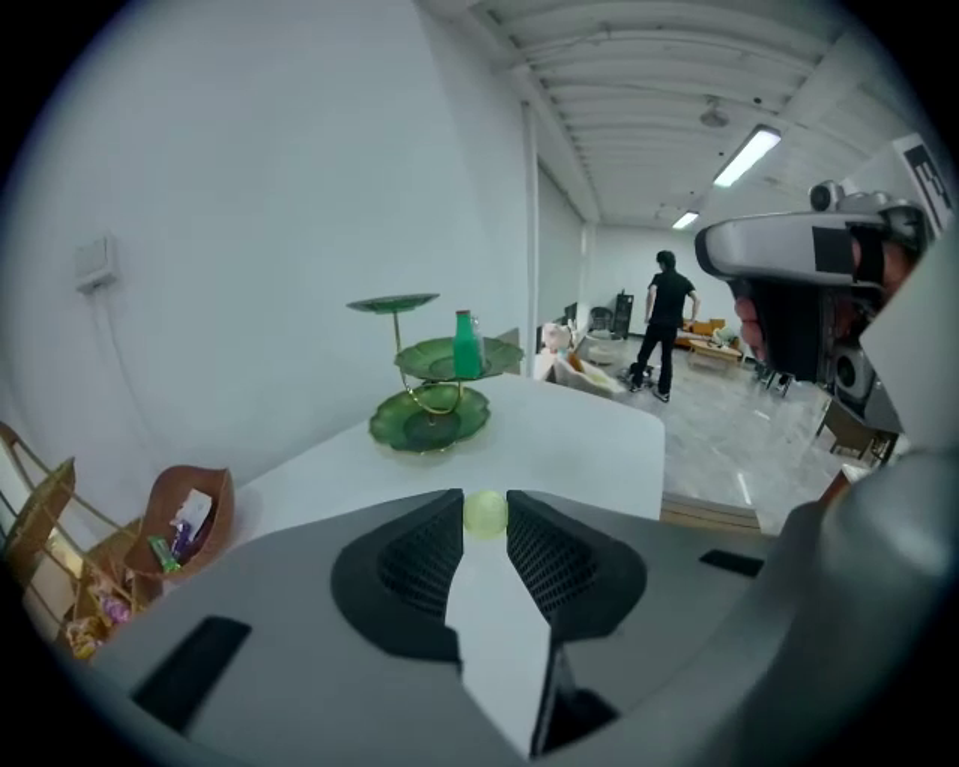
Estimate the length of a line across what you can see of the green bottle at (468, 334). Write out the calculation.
Actual size ~ 9.4 cm
Endpoints: (468, 310), (468, 378)
Apparent size = 378 - 310 = 68 px
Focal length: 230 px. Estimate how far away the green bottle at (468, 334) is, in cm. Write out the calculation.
Distance from the camera = focal length * actual size / apparent size = 230 * 9.4 / 68 = 31.8 cm
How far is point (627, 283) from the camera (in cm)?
471.3
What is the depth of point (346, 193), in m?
0.446
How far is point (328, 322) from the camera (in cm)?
51.3
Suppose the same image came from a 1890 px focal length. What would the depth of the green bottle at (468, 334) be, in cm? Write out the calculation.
Distance from the camera = focal length * actual size / apparent size = 1890 * 9.4 / 68 = 261.3 cm
